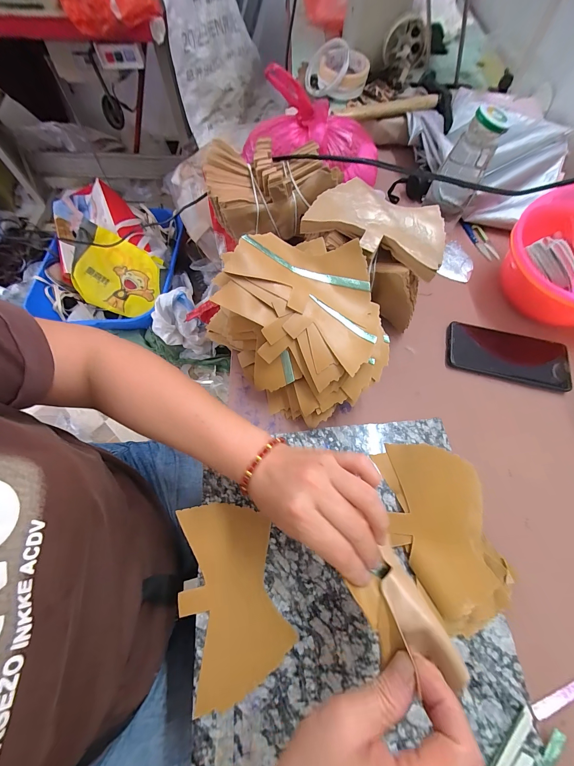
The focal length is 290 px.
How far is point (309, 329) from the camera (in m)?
0.30
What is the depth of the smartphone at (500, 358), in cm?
41.1
